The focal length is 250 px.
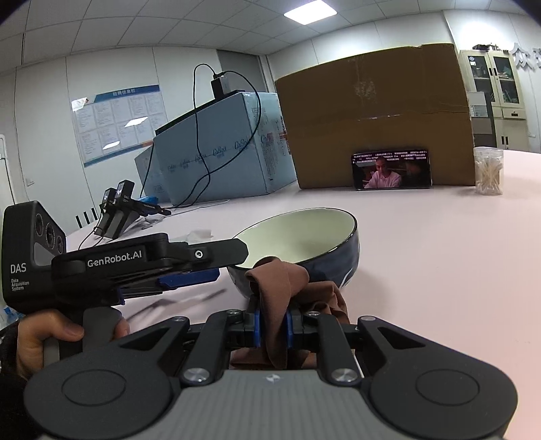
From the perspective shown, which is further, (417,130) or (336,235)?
(417,130)

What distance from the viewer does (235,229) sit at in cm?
44.9

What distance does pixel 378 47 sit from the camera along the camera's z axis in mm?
2849

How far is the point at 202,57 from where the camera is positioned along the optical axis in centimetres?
298.3

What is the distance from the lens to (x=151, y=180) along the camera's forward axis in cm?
113.9

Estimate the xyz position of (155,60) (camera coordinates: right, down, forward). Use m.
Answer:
(-1.526, -2.376, 2.438)

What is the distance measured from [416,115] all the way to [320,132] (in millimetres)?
219

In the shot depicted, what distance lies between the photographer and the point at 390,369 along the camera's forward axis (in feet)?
0.180

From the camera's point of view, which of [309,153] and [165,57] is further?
[165,57]

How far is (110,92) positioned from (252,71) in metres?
2.643

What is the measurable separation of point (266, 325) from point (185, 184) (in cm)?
82.2

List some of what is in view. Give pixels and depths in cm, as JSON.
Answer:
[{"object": "pale blue box", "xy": [220, 149], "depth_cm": 67.3}, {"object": "bowl", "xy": [304, 237], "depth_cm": 22.5}, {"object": "brown cloth", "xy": [281, 284], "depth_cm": 11.6}]

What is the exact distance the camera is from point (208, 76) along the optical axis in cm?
312.3

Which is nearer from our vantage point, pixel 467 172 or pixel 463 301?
pixel 463 301

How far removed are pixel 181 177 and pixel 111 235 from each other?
316mm

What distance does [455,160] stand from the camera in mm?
372

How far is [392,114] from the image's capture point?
0.412m

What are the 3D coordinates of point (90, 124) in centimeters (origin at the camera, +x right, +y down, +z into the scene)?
(-197.0, -125.9, 200.9)
